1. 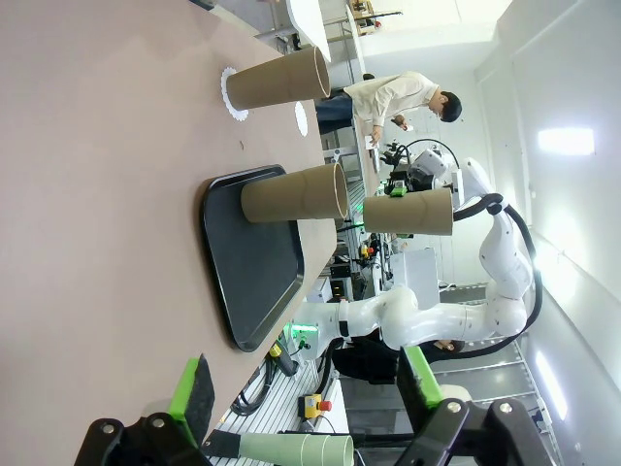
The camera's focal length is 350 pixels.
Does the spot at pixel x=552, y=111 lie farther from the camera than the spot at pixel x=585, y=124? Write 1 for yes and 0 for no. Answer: 1
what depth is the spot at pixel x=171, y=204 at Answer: Approximately 1.3 feet.
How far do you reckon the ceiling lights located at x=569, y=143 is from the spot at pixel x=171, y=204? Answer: It's about 11.5 feet.
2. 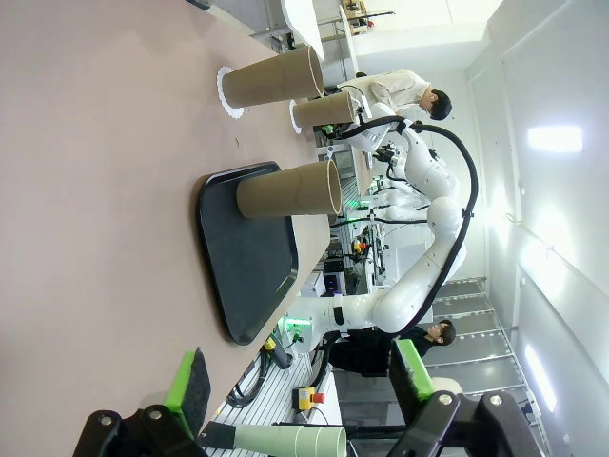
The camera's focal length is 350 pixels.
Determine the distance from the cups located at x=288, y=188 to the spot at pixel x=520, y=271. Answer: Somewhere around 14.3 feet.
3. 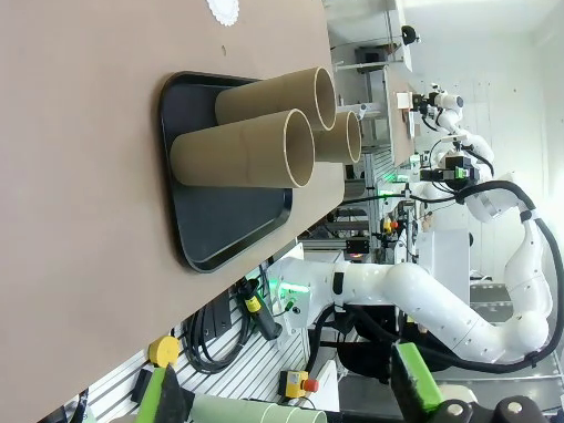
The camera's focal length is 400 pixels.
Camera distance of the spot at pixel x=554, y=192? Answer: Around 14.2 feet.
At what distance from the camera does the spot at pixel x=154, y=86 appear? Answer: 1.4 feet from the camera.
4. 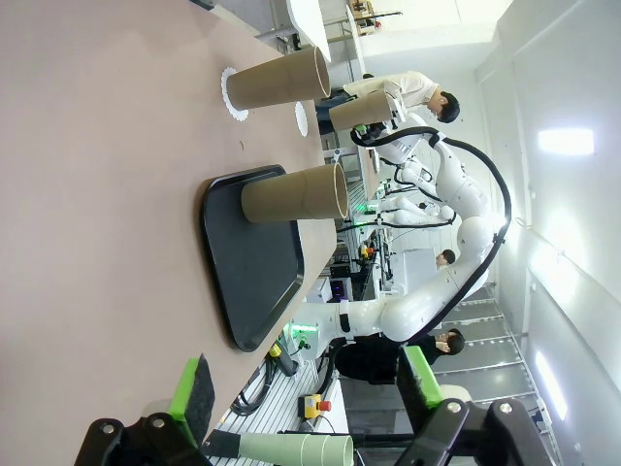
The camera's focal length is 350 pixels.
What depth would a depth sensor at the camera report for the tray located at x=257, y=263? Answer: That's 1.9 feet.
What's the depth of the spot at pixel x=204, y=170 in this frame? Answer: It's about 1.5 feet away.
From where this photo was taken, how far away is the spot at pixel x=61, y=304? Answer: Roughly 0.8 feet.
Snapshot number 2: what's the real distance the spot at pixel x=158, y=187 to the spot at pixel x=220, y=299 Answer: About 0.6 feet.
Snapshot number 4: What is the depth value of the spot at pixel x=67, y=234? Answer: About 0.8 feet.
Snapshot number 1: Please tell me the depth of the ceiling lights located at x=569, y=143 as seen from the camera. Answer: Depth: 8.4 feet.
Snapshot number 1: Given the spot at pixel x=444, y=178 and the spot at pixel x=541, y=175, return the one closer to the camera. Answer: Should be the spot at pixel x=444, y=178.
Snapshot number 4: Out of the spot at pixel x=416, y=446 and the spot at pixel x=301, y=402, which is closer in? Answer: The spot at pixel x=416, y=446 is in front.
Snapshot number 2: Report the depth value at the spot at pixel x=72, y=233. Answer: Around 0.8 feet.
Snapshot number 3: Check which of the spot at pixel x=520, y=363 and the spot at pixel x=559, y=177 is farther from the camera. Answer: I think the spot at pixel x=559, y=177.
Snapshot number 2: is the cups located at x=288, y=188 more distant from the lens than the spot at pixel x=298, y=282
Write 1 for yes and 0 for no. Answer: 0
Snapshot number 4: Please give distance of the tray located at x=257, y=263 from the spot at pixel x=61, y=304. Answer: Around 1.2 feet.
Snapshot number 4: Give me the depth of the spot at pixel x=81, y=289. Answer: That's 0.8 feet.
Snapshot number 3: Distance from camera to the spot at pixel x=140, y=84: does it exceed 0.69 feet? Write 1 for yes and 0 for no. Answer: 1
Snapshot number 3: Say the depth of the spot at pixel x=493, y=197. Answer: That's 3.1 feet.
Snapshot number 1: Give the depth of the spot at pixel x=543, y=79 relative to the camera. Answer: Depth: 9.2 feet.
